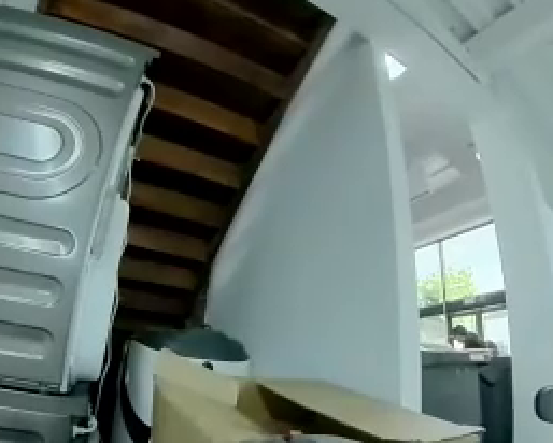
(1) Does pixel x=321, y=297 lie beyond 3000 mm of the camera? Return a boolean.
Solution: False
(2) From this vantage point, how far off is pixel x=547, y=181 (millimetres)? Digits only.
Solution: 2390
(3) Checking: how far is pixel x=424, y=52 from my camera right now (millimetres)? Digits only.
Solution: 1457
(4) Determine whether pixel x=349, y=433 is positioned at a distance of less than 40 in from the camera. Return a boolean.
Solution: True
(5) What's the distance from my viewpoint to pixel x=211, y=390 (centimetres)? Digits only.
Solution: 78.5
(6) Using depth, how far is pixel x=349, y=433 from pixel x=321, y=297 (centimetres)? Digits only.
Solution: 68.7
